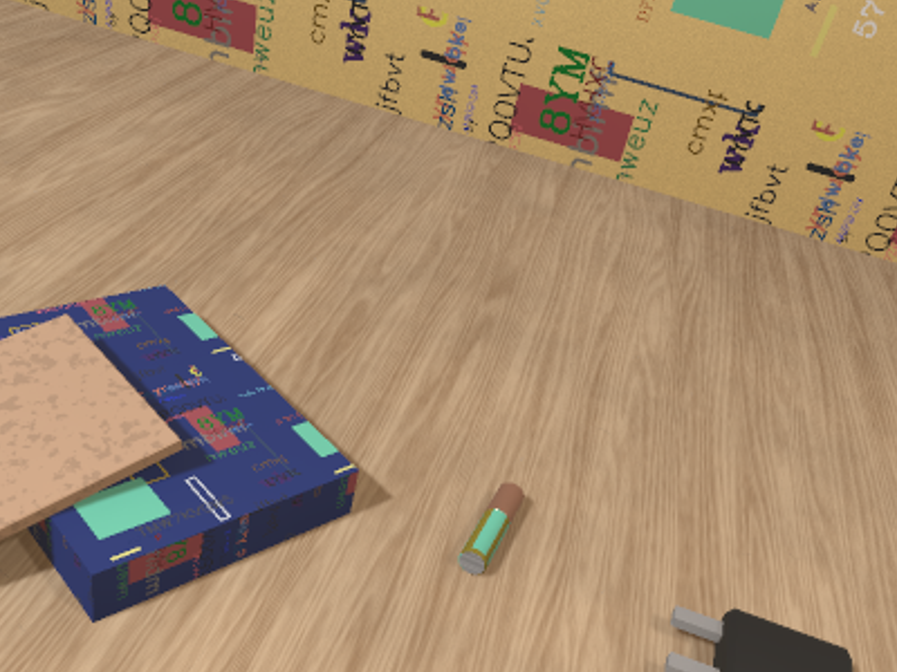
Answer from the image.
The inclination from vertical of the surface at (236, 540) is 0°.
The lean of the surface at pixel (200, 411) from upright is 90°.
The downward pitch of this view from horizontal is 31°.
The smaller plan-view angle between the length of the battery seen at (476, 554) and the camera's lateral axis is 68°.
